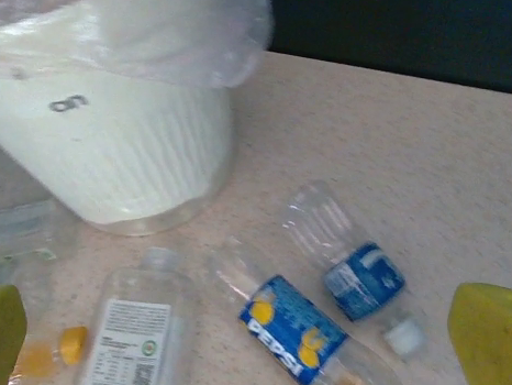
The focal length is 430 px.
The along-axis distance from the fingertips to the white cap at (404, 339) works out to 17.9cm.
Relative to the end effector, the white cap at (404, 339) falls on the right.
